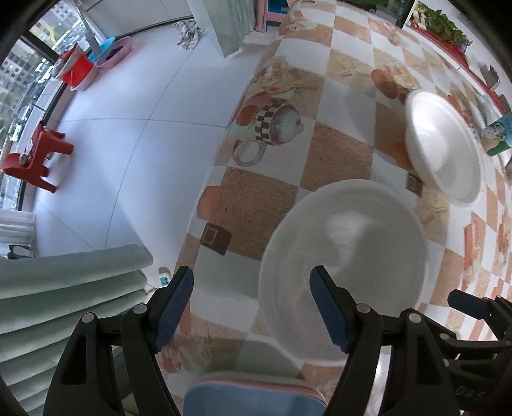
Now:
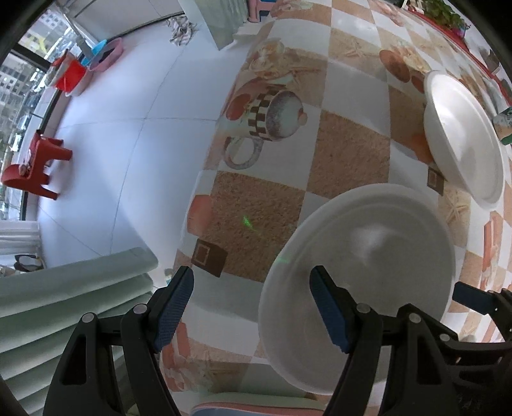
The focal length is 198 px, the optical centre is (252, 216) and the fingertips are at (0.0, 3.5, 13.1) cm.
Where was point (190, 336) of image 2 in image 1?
[192, 311]
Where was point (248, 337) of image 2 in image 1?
[246, 312]
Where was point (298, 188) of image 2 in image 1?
[293, 184]
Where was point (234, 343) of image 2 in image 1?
[233, 319]
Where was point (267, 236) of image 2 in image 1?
[266, 221]
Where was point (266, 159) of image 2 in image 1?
[268, 159]
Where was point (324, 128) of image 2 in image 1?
[317, 137]
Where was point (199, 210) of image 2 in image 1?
[209, 198]
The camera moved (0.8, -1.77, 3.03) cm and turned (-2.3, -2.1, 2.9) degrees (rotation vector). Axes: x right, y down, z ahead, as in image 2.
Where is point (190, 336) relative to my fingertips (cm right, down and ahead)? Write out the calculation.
Match in image 1: (192, 311)
Lens distortion: too large to triangulate
Depth by eye: about 15.1 cm
Right of the camera: about -5.7 cm
Down from the camera: about 11.0 cm
Offset = (right, down, depth) - fingertips = (-5.7, 11.0, 15.1) - (0.0, 3.5, 13.1) = (-5.7, 7.5, 2.0) cm
Between the fingers? no
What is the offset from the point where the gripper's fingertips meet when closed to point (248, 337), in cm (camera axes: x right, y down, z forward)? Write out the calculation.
Match in image 1: (246, 312)
Lens distortion: too large to triangulate
Depth by eye: about 14.4 cm
Right of the camera: about -0.3 cm
Down from the camera: about 10.2 cm
Offset = (right, down, depth) - fingertips = (-0.3, 10.2, 14.4) - (0.0, 3.5, 13.1) = (-0.3, 6.7, 1.3) cm
Between the fingers? no
